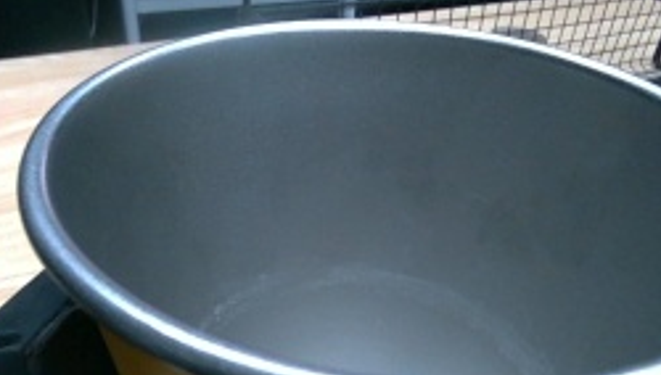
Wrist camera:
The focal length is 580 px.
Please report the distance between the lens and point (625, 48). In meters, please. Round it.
0.52 m
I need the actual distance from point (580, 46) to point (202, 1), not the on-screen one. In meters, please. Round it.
1.48 m
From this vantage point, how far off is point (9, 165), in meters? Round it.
0.30 m
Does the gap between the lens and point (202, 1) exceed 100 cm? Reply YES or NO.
YES
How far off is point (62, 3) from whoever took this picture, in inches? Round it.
57 in
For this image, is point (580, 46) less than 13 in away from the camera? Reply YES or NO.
NO
